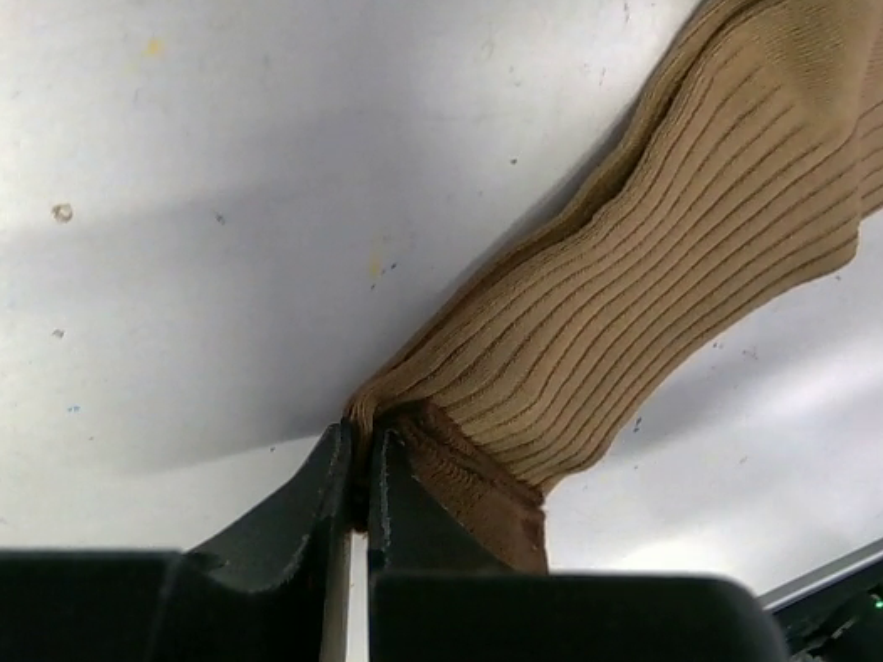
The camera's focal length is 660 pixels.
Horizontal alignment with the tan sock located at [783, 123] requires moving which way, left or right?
right
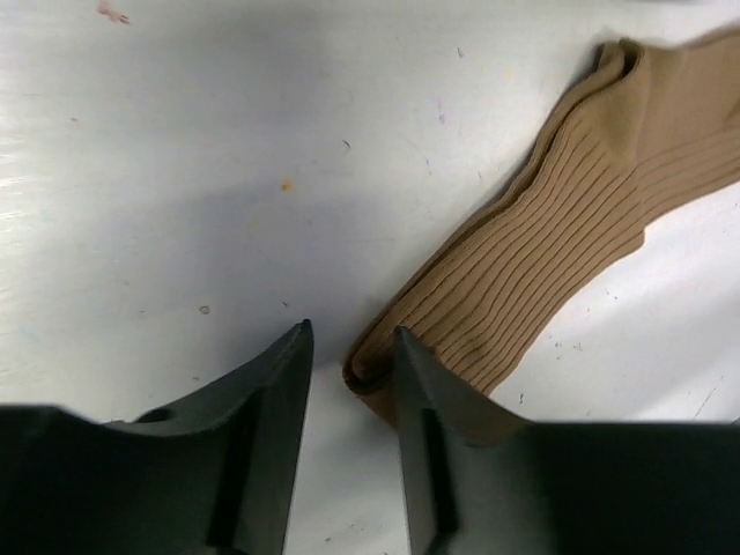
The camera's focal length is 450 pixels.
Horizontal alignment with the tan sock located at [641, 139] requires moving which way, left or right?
right
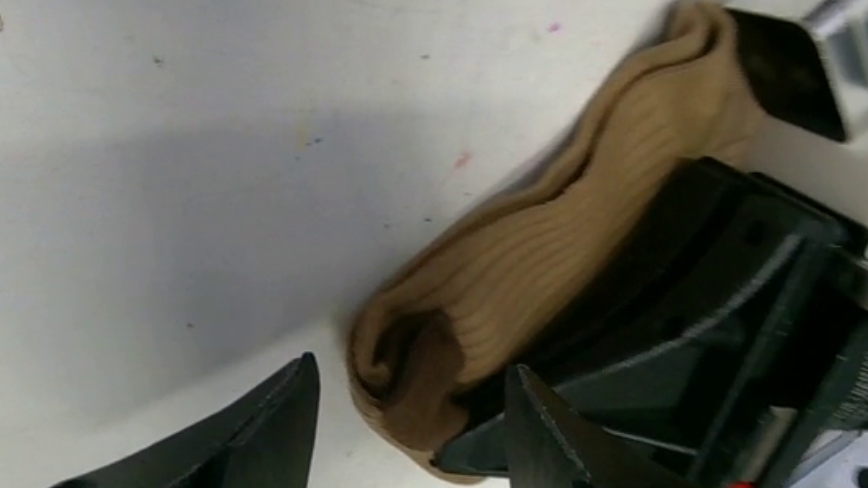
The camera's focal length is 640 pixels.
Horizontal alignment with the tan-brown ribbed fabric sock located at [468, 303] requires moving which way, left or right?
right
